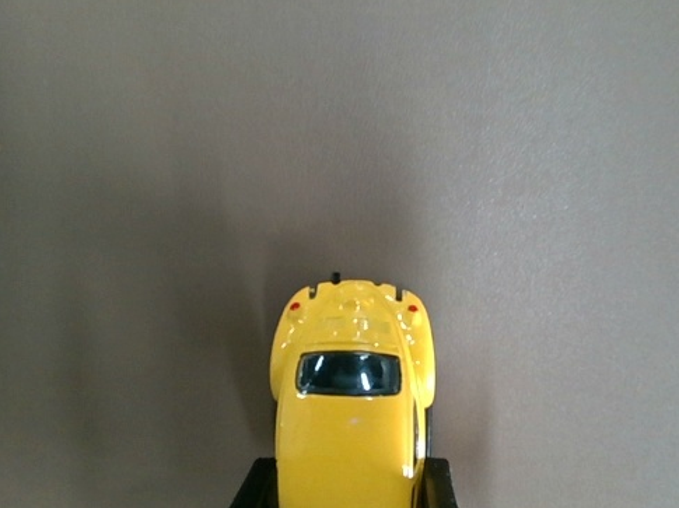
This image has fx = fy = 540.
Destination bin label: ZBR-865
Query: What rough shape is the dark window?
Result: Rectangular
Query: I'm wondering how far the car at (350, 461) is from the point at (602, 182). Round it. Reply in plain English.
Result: Straight line: 10 cm.
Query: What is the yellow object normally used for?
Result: Playing with as a toy
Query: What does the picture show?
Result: A yellow toy car is held between two black gripper fingers against a plain grey surface.
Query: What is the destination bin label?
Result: The destination bin label is ZBR-865.
